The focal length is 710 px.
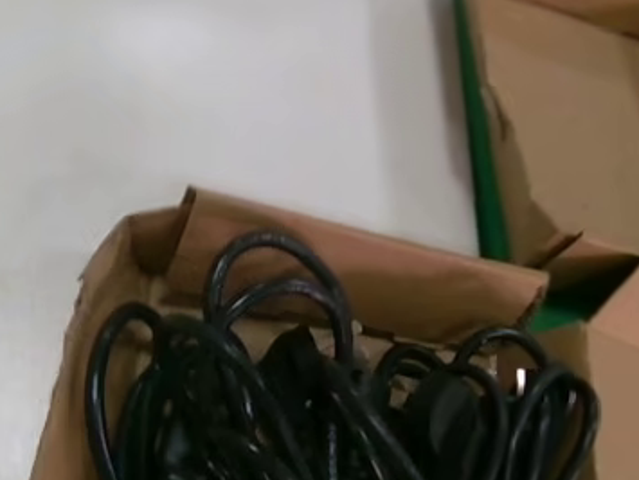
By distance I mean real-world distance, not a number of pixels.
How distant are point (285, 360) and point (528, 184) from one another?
0.526 feet

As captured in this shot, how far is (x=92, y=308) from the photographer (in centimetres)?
26.5

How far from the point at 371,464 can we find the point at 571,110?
321mm

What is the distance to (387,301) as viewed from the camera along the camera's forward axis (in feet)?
1.086

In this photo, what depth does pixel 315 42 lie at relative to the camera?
0.428 metres

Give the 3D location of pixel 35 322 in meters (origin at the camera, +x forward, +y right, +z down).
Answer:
(0.294, -0.119, 0.035)

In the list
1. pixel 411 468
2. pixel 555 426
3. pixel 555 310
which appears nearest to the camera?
pixel 411 468

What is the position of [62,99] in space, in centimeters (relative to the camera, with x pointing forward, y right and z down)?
(34.7, -12.7, -6.9)

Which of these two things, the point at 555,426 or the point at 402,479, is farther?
the point at 555,426

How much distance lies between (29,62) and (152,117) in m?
0.066

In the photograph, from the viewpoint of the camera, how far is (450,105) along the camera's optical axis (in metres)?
0.446

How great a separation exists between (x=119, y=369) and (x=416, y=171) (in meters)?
0.207

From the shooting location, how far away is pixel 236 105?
1.261 ft

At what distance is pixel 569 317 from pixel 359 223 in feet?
0.425

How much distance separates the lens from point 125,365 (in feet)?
0.949

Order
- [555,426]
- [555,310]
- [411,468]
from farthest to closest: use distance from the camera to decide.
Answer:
[555,310] > [555,426] > [411,468]

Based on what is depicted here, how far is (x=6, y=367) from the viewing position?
0.923 ft

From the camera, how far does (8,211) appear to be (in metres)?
0.311

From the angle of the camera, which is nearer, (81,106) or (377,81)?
(81,106)

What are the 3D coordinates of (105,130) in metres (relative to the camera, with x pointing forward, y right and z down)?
(0.348, -0.106, -0.054)

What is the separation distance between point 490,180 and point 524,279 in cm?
9.2

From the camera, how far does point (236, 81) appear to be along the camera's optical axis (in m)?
0.392

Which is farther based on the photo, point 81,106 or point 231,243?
point 81,106
